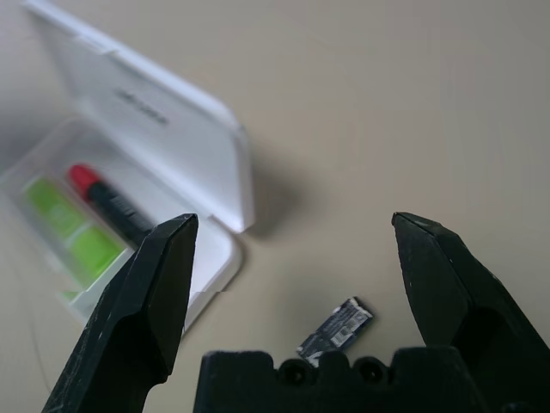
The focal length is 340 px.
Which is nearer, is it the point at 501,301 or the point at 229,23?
the point at 501,301

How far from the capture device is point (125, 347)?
74mm

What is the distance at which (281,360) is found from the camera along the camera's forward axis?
0.181 meters

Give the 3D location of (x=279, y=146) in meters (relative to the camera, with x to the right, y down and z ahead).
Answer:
(0.008, -0.042, 0.241)

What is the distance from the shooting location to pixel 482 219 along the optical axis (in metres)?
0.197

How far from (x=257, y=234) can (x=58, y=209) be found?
0.494ft

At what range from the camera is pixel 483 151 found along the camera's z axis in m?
0.217

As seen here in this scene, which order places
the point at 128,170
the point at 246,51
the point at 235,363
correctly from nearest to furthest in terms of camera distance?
the point at 235,363 < the point at 128,170 < the point at 246,51

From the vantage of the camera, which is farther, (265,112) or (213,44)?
(213,44)

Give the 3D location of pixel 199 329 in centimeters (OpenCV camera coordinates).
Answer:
(-4.0, 7.2, 19.6)

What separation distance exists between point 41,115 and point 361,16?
297 mm

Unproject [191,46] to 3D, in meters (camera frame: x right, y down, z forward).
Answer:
(-0.071, -0.146, 0.309)

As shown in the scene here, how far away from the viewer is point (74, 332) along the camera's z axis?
0.208 m

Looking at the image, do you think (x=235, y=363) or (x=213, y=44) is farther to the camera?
(x=213, y=44)

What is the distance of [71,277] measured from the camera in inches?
8.69

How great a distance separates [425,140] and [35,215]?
0.284 metres

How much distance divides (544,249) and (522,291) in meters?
0.028

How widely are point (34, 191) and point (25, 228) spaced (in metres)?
0.030

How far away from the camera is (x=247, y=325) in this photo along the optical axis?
0.631 feet

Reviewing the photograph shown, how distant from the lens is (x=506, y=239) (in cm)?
19.0

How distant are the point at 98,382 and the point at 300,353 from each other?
12.5cm

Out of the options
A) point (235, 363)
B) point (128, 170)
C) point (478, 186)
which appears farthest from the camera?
point (128, 170)

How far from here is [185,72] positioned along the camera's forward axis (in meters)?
0.292
